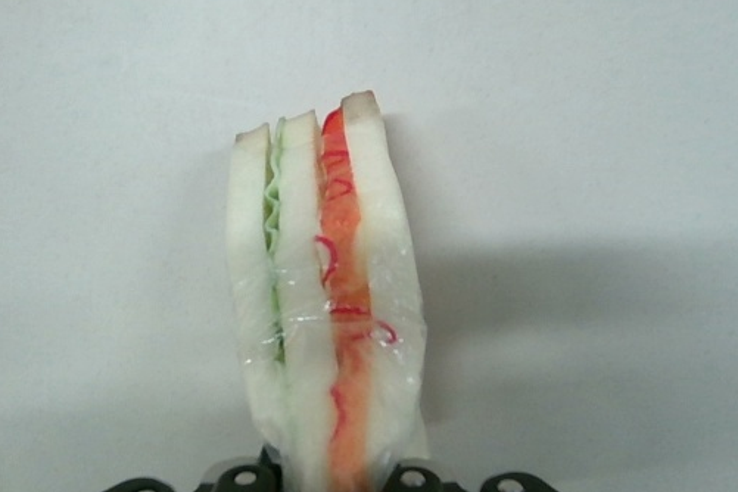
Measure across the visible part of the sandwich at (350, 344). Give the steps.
Actual span ≈ 4.4 cm
Opposite edges: (242, 362), (425, 332)
Span in pixels = √((425 - 242)² + (362 - 332)²) = 185 px
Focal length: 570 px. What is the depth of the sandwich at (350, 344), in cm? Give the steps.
Depth = focal length × actual span / span in pixels = 570 × 4.4 / 185 = 13.6 cm
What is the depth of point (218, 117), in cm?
21.3
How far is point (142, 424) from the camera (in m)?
0.231
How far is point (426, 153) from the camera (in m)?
0.215
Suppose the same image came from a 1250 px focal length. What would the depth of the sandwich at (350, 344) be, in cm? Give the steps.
Depth = focal length × actual span / span in pixels = 1250 × 4.4 / 185 = 29.7 cm
